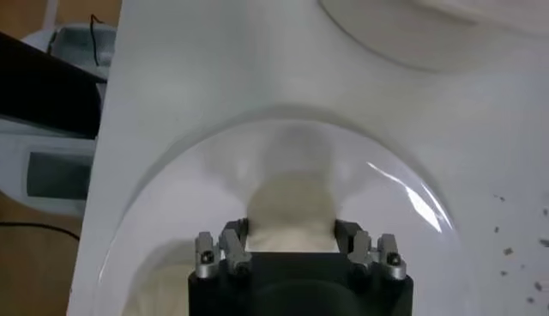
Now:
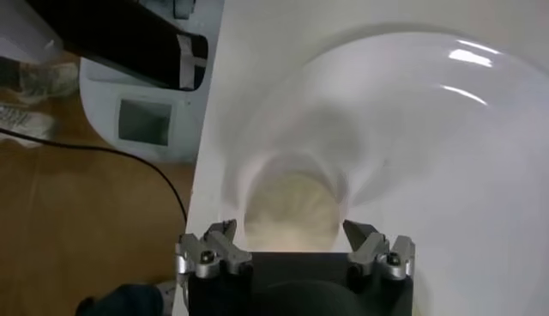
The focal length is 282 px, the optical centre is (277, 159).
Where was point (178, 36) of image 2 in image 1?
[98, 85]
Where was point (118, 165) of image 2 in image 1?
[32, 222]
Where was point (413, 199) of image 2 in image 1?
hidden
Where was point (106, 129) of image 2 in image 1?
[12, 186]
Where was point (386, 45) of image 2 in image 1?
[261, 131]
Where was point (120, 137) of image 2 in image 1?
[29, 195]
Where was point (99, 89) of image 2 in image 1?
[1, 142]
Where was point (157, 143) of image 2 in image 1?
[76, 198]
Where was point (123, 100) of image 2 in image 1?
[32, 154]
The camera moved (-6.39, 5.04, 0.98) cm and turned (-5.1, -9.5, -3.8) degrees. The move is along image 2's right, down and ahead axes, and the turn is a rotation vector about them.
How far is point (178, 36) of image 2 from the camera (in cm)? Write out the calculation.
In image 1: (98, 85)
Lens distortion: small
Without the rotation = (98, 85) rotated by (5.1, 9.5, 3.8) degrees = (160, 55)
Disparity in y = 55 - 36 = 19 px
Pixels from centre = 55 - 159 = -104 px
Depth = (focal length × move down - pixels from centre × move ahead) / disparity = (282 × 5.04 - (-104) × 0.98) / 19 = (1421.28 - (-101.92)) / 19 = 1523.2 / 19 = 80.2 cm
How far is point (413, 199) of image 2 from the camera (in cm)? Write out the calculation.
In image 1: hidden, so can't triangulate
Estimated depth ≈ 25.0 cm
